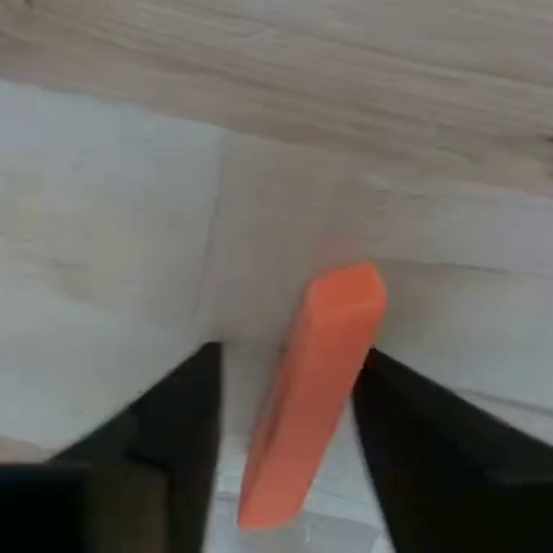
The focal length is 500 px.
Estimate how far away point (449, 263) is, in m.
0.100
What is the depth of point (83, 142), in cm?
9.9
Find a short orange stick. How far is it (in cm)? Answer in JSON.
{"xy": [309, 390], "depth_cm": 9.4}
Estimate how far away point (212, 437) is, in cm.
9.0
